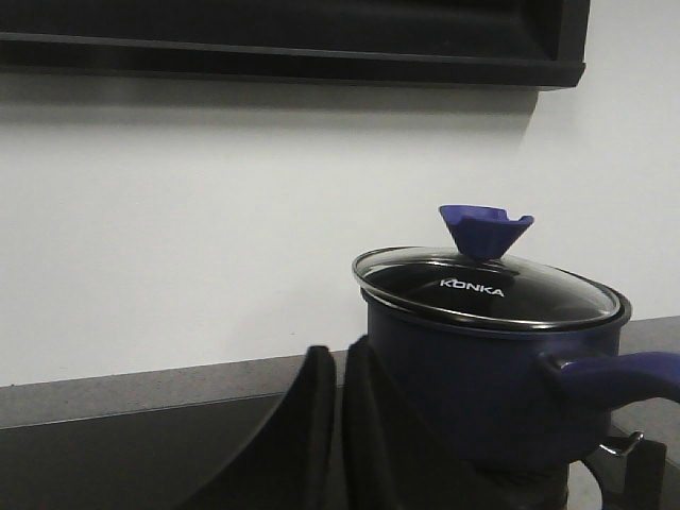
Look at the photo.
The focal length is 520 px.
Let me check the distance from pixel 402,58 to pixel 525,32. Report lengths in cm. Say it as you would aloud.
seventeen centimetres
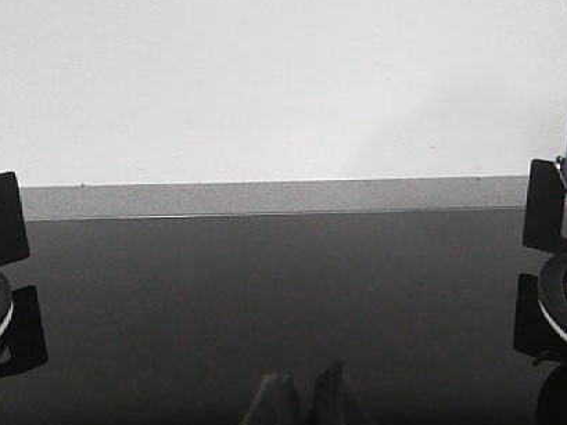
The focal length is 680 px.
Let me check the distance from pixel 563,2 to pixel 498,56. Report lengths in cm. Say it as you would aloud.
six centimetres
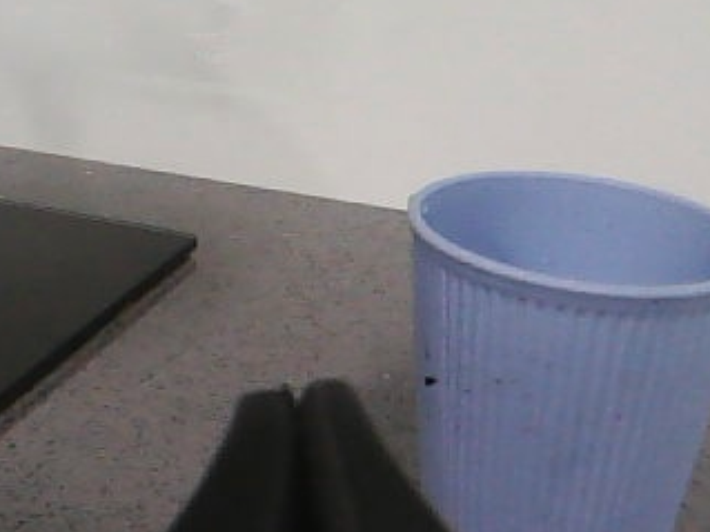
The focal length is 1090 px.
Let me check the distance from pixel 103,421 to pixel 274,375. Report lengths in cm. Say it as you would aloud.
seven centimetres
